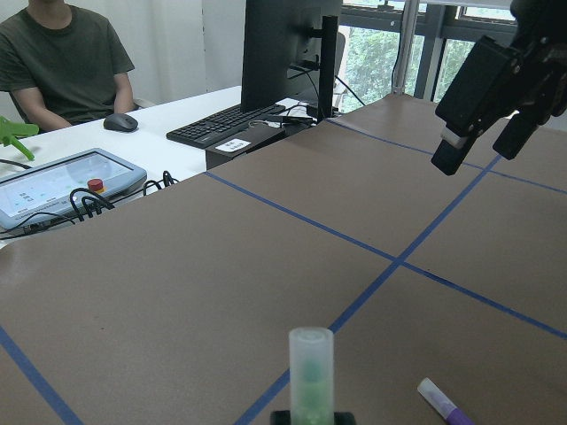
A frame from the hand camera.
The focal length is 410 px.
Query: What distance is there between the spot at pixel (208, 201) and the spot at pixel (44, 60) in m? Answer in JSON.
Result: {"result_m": 1.3}
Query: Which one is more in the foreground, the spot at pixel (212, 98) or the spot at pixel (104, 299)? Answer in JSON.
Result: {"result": "spot at pixel (104, 299)"}
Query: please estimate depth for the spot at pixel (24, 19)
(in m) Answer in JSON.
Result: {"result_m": 1.5}
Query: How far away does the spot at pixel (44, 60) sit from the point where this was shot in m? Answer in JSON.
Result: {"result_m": 1.5}
